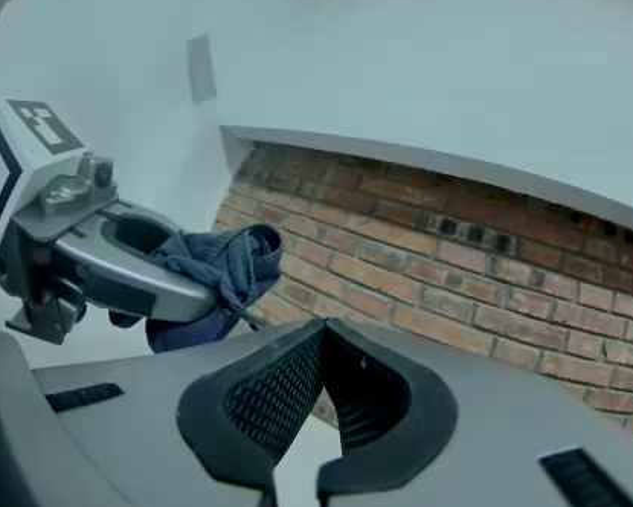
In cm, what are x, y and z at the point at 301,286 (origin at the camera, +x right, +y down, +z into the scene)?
(-3.9, 8.5, 60.2)

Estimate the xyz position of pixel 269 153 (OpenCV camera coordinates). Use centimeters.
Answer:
(-15.9, -32.8, 71.0)

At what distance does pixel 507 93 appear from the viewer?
311mm

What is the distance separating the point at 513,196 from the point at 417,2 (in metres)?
0.617

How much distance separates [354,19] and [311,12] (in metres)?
0.224

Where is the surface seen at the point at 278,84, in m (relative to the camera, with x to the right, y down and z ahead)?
(-0.098, -0.414, 0.475)

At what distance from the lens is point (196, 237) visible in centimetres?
14.2

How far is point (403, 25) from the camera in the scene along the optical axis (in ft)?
1.340

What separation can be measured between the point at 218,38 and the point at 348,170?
57.5 cm

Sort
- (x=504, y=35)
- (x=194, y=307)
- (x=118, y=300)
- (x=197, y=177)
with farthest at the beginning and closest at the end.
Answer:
(x=197, y=177)
(x=504, y=35)
(x=194, y=307)
(x=118, y=300)

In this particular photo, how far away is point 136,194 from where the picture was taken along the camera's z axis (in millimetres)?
536

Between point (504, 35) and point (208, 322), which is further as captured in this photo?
point (504, 35)

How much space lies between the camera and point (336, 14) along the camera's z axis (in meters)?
0.512

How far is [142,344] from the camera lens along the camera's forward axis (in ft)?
1.645

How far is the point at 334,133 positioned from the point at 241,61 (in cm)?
37.9

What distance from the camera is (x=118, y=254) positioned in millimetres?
110

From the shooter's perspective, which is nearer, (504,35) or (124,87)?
(504,35)

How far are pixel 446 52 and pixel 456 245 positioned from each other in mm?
448

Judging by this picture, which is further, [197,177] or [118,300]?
[197,177]

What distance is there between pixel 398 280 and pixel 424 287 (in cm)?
5.9

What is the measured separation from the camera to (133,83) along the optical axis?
0.419 m

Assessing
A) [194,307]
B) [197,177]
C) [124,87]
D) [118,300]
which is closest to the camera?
[118,300]

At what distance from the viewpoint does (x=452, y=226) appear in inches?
18.69
